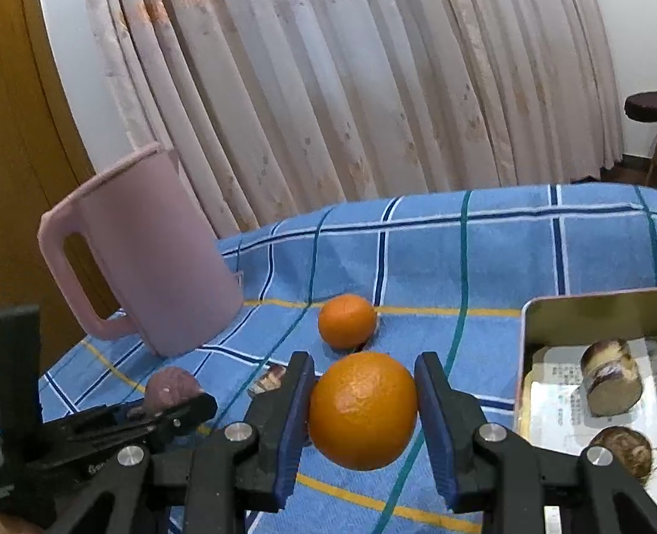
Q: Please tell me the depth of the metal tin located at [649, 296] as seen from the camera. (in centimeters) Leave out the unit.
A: 15.1
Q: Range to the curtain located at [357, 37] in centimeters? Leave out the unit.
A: 99.0
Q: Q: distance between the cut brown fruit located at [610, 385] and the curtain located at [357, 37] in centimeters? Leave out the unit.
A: 116.3
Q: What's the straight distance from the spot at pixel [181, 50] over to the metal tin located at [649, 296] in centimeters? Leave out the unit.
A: 107.5
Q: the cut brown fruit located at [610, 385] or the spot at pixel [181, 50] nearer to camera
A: cut brown fruit located at [610, 385]
